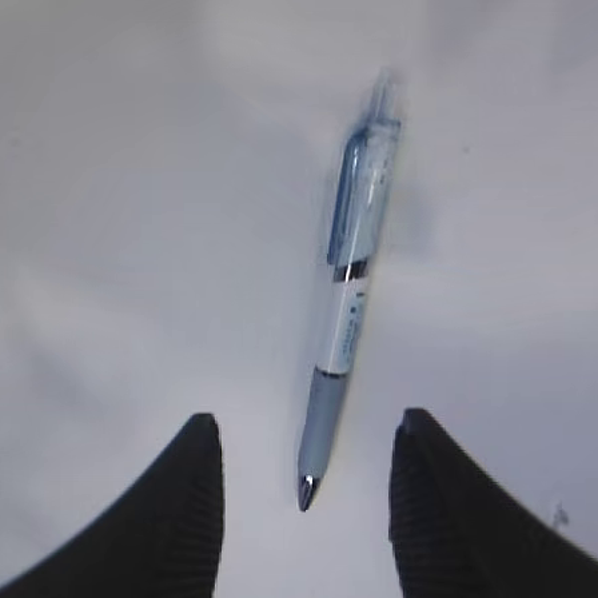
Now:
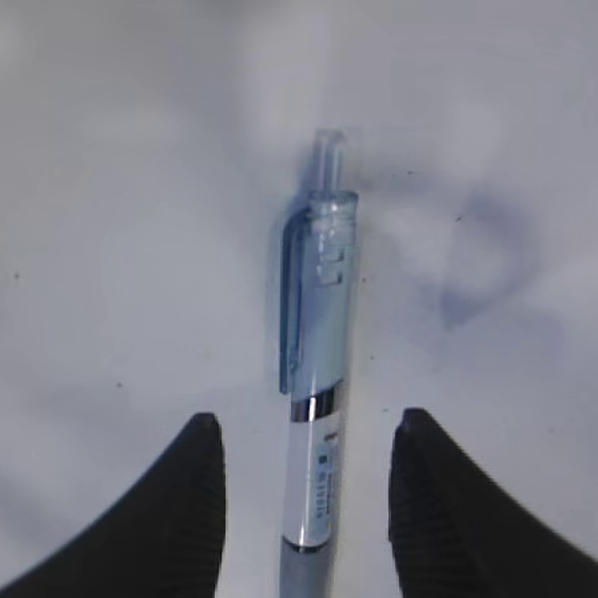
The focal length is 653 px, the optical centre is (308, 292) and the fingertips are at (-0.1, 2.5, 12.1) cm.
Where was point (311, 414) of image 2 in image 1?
[347, 277]
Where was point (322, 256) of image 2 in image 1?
[372, 163]
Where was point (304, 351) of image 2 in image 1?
[349, 231]
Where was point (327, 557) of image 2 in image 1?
[345, 386]
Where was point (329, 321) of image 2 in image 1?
[370, 211]
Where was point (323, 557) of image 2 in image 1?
[342, 385]
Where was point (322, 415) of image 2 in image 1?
[355, 278]
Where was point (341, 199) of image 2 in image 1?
[389, 125]
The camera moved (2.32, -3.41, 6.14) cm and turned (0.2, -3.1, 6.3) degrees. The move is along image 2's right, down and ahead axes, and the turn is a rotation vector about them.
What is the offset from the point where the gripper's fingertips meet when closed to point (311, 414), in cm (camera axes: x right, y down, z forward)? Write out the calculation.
Match in image 1: (347, 277)
Lens distortion: small
Without the rotation = (347, 277) rotated by (-0.2, 3.1, -6.3) degrees = (381, 273)
Disparity in y = 273 − 414 = -141 px
Pixels from centre = 273 − 292 = -19 px
Depth = (focal length × move down − pixels from centre × move ahead) / disparity = (653 × (-3.41) − (-19) × 6.14) / (-141) = (-2226.73 − (-116.66)) / (-141) = -2110.07 / (-141) = 15.0 cm
Right of the camera = (x − centre x) × depth / focal length = (311 − 308) × 15.0 / 653 = 0.1 cm
Down from the camera = (y − centre y) × depth / focal length = (414 − 292) × 15.0 / 653 = 2.8 cm
Offset = (right, down, depth) − fingertips = (0.1, 2.8, 15.0) − (-0.1, 2.5, 12.1) = (0.2, 0.3, 2.9) cm
Between the fingers? no
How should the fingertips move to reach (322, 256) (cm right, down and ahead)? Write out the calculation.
Match in image 1: (372, 163)
Lens distortion: small
Without the rotation = (372, 163) rotated by (-0.2, 3.1, -6.3) degrees = (393, 156)
Disparity in y = 156 − 256 = -100 px
Pixels from centre = 156 − 292 = -136 px
Depth = (focal length × move down − pixels from centre × move ahead) / disparity = (653 × (-3.41) − (-136) × 6.14) / (-100) = (-2226.73 − (-835.04)) / (-100) = -1391.69 / (-100) = 13.9 cm
Right of the camera = (x − centre x) × depth / focal length = (322 − 308) × 13.9 / 653 = 0.3 cm
Down from the camera = (y − centre y) × depth / focal length = (256 − 292) × 13.9 / 653 = -0.8 cm
Offset = (right, down, depth) − fingertips = (0.3, -0.8, 13.9) − (-0.1, 2.5, 12.1) = (0.4, -3.3, 1.8) cm
Between the fingers? no
